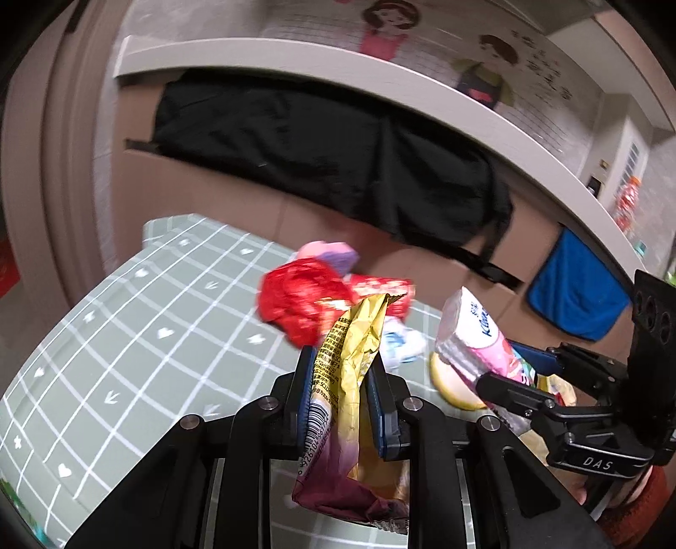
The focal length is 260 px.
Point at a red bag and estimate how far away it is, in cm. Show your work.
Pixel: (292, 292)
Edge pixels: (278, 324), (328, 265)
Span in the image = √((328 − 278)² + (324 − 265)²) = 77 px
Physical span ≈ 8.5 cm
Depth = focal length × physical span / span in the image = 260 × 8.5 / 77 = 28.7 cm
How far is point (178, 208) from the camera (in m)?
0.44
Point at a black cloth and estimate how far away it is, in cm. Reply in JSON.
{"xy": [358, 155], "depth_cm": 32.4}
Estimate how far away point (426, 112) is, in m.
0.27
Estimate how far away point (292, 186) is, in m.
0.37
